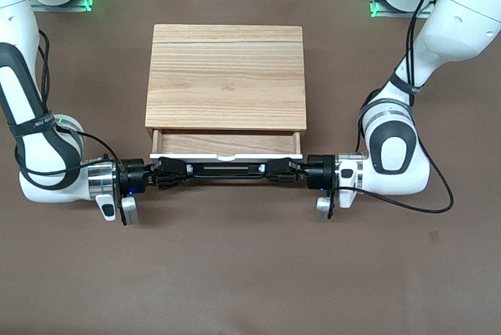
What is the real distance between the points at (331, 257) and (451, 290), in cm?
28.8
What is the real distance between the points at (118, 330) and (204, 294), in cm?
21.4
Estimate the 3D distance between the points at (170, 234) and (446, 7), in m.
0.752
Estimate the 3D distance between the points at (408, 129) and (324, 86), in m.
0.433
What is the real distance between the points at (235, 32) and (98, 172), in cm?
44.4
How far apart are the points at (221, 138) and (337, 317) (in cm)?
49.5
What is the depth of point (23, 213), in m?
1.069
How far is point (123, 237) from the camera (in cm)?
105.2
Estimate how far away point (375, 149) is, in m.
0.806
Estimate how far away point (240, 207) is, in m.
1.071
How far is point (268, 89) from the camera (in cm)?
93.9
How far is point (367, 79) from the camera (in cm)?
118.9
